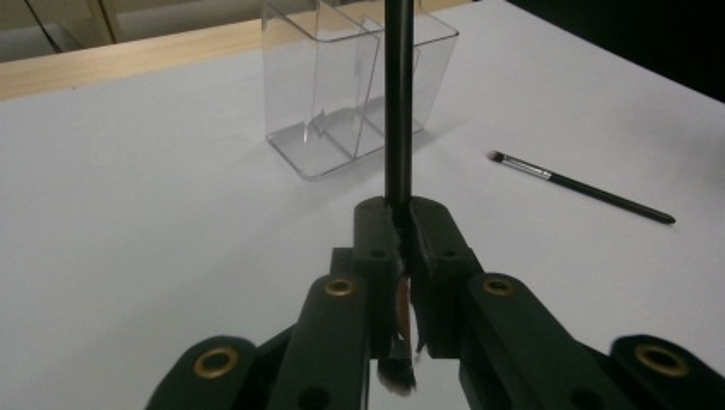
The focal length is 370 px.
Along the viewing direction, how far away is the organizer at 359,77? The depth is 0.221 meters.
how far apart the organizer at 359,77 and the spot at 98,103 ~0.204 meters
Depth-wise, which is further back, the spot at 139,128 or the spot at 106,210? That's the spot at 139,128.
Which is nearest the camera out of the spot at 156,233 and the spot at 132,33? That's the spot at 156,233.
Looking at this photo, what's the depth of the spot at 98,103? Around 0.276 meters.
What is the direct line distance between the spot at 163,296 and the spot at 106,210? My estimate is 0.070 meters.
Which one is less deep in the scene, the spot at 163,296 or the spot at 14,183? Should be the spot at 163,296.
